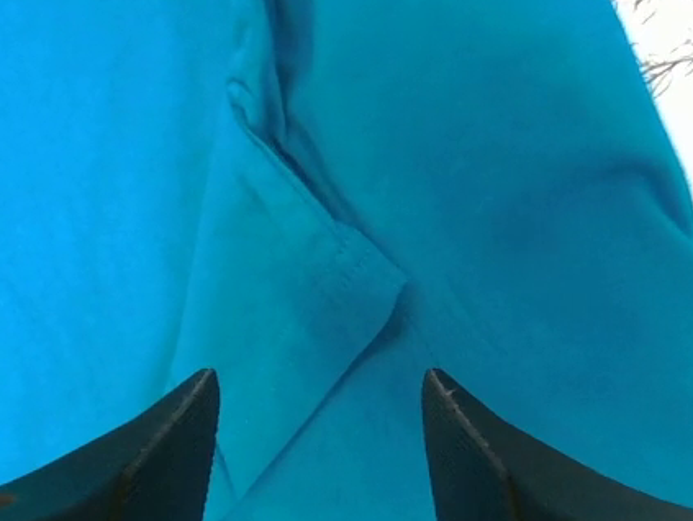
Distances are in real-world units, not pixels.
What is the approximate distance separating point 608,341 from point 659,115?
0.188 feet

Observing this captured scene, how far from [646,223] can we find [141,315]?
0.151 m

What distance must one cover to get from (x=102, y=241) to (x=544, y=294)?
5.42 inches

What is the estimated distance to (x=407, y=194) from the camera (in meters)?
0.173

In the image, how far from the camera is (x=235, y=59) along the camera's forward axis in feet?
0.555

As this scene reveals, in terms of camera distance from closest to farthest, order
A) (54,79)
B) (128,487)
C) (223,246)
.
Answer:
(128,487) < (223,246) < (54,79)

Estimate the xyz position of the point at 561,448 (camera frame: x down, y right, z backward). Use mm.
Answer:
(52, 60, -178)

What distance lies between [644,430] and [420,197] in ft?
0.285

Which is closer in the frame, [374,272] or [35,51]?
[374,272]

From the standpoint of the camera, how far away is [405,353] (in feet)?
0.605

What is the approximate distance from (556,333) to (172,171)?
12.0 cm

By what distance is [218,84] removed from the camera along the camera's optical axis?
186 mm

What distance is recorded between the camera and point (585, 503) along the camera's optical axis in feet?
0.243

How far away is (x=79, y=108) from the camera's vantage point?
0.660 ft

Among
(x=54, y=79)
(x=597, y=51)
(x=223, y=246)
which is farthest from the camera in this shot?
(x=54, y=79)

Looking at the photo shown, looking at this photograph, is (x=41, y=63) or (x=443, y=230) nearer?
(x=443, y=230)

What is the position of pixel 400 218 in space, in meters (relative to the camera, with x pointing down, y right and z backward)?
(-0.011, 0.014, -0.175)

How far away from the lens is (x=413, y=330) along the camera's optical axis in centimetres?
18.2

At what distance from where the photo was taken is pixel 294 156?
17.9 centimetres

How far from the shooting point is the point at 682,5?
6.12 inches

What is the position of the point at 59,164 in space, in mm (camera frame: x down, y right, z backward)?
(-31, -93, -207)

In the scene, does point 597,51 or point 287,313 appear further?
point 287,313

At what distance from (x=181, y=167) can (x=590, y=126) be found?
11.5 cm
